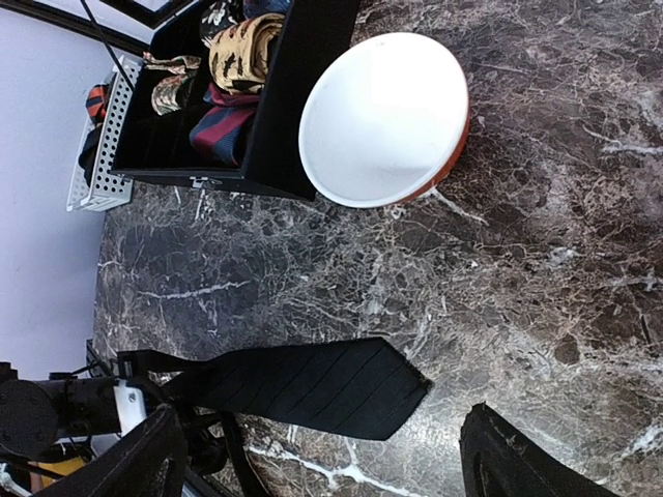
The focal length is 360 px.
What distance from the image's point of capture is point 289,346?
0.959 feet

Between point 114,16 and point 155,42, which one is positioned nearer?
point 155,42

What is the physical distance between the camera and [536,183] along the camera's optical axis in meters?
0.186

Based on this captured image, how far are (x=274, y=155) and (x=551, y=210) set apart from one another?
0.626ft

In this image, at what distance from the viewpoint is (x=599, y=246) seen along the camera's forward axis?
0.158 metres

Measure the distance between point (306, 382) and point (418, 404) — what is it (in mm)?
97

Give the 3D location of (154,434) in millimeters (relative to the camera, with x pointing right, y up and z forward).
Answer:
(-43, -48, 76)

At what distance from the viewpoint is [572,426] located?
5.98 inches

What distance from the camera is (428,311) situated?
8.73 inches

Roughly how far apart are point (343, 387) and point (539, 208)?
0.603 feet

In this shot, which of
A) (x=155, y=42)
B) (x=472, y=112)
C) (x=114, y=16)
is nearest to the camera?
(x=472, y=112)

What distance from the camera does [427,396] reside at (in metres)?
0.213

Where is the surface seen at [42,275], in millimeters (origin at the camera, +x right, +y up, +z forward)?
(-609, -58, 609)

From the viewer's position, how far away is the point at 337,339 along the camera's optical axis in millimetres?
264

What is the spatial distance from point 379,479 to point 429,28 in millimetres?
353

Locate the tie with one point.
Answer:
(311,385)

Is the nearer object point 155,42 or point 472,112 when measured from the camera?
point 472,112

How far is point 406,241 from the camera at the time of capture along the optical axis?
23.8cm
